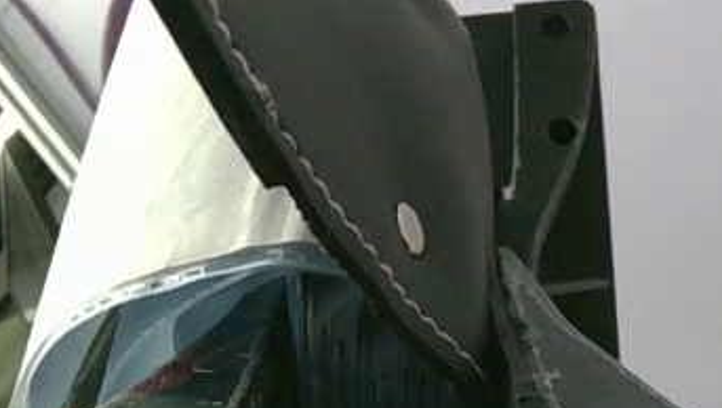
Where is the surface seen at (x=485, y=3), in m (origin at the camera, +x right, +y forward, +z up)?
(0.090, 0.640, 0.144)

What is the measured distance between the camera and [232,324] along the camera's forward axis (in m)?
0.110

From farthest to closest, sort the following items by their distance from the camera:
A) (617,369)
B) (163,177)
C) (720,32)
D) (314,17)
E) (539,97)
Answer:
1. (720,32)
2. (539,97)
3. (163,177)
4. (314,17)
5. (617,369)

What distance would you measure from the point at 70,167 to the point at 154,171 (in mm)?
689

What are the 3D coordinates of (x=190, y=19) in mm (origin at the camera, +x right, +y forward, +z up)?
(-17, 95, 19)

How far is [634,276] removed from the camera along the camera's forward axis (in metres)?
0.637

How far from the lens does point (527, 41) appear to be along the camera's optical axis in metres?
0.235

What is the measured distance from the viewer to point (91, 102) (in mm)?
812

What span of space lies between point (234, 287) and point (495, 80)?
126 millimetres

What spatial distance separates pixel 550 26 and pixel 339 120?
138 mm

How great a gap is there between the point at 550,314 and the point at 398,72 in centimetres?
4.6

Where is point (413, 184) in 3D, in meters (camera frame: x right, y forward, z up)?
(0.008, 0.130, 0.003)

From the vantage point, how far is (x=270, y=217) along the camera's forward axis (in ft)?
0.441

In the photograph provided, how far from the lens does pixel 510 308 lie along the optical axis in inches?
4.47

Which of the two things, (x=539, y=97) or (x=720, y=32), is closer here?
(x=539, y=97)

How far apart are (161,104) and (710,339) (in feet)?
1.821

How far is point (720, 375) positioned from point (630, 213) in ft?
0.422

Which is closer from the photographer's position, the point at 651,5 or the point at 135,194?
the point at 135,194

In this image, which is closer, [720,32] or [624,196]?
[720,32]

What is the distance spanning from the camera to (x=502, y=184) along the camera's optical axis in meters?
0.220

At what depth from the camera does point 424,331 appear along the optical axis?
0.383ft

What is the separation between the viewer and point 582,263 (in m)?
0.236

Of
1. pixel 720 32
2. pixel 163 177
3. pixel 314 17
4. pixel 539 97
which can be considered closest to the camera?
pixel 314 17
